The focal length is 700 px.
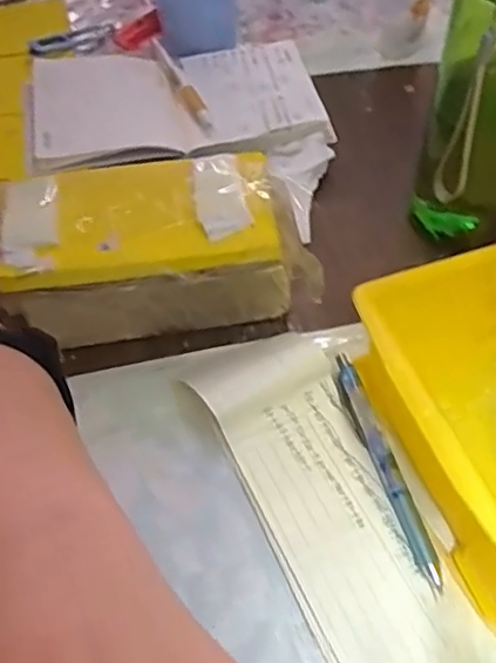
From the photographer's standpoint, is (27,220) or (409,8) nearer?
(27,220)

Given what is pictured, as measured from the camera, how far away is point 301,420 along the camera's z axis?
16.03 inches

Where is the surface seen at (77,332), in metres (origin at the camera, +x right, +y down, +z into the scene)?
(-0.105, 0.001, 0.441)

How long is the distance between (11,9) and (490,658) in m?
0.72

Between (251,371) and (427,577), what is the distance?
0.15 meters

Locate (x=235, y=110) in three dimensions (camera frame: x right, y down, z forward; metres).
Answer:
(-0.010, -0.179, 0.589)

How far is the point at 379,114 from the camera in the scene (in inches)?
24.55

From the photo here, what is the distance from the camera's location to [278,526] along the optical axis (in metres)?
0.37

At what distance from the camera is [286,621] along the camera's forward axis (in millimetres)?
335

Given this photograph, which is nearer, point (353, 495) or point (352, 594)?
point (352, 594)

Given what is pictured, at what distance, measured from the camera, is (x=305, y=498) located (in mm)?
379

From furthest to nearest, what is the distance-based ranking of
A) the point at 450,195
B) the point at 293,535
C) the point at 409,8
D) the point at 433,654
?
the point at 409,8 → the point at 450,195 → the point at 293,535 → the point at 433,654

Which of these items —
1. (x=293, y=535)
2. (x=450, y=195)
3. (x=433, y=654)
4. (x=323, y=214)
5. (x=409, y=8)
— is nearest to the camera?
(x=433, y=654)

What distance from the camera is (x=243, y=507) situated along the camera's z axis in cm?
37.9

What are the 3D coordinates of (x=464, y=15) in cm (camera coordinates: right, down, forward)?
(12.4, -18.0, 41.5)

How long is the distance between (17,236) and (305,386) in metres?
0.18

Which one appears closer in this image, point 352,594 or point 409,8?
point 352,594

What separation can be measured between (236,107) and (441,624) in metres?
0.43

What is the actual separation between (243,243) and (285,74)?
0.998ft

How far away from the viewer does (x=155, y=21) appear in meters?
0.70

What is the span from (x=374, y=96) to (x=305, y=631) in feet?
1.56

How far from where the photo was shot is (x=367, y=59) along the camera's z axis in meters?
0.67

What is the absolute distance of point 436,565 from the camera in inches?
13.70
